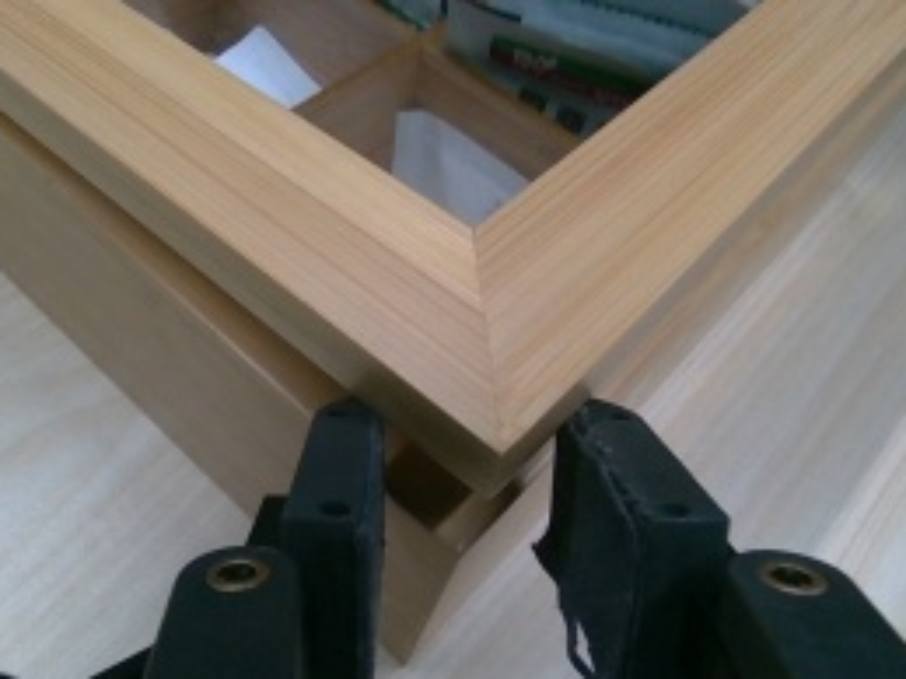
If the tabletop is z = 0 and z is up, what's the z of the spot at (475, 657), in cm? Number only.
0.0
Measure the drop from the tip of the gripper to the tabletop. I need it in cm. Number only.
7.3
